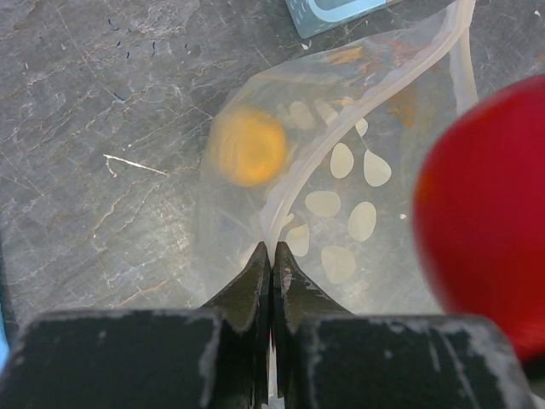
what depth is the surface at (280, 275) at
The camera is 4.0 inches from the surface at (280, 275).
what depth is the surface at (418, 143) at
The camera is 15.0 inches from the surface at (418, 143).
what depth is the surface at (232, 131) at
The camera is 13.5 inches from the surface at (232, 131).
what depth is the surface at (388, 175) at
The camera is 15.3 inches from the surface at (388, 175).
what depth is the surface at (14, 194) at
The camera is 13.2 inches from the surface at (14, 194).
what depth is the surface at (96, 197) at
The camera is 13.7 inches from the surface at (96, 197).
